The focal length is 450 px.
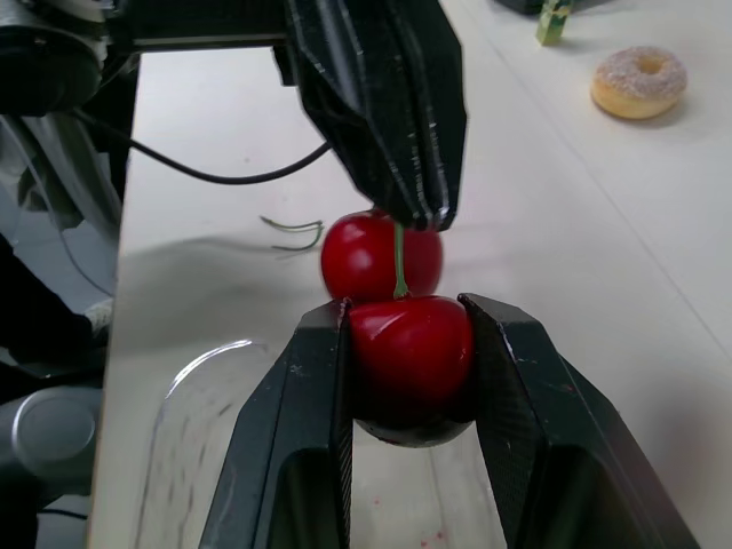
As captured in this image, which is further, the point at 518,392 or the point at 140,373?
the point at 140,373

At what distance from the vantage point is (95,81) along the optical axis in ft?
0.808

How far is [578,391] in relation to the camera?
6.4 cm

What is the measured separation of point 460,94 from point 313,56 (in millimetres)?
27

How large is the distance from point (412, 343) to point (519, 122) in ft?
1.300

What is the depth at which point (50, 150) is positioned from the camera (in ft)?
2.948

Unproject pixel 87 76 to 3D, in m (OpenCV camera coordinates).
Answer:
(-0.150, -0.107, 0.240)

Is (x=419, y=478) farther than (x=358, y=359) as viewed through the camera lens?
Yes

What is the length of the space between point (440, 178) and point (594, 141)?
392mm

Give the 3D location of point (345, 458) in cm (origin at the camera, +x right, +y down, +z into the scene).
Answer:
(-0.3, 2.8, 6.9)

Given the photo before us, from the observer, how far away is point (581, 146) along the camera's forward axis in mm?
395

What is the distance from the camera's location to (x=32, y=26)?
210mm

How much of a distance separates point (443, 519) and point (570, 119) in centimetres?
36.2

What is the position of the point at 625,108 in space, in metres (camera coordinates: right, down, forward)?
(0.235, -0.151, 0.405)

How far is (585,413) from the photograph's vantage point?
0.061 meters

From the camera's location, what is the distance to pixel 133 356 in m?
0.290

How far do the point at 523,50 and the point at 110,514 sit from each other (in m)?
0.541

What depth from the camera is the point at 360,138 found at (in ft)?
0.261

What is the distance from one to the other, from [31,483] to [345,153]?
0.413 metres

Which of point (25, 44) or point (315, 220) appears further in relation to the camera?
point (315, 220)

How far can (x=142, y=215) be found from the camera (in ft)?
1.187

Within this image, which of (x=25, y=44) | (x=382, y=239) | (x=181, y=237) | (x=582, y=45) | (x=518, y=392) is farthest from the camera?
(x=582, y=45)

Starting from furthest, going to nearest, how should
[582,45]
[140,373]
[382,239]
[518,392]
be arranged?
[582,45] > [140,373] > [382,239] > [518,392]
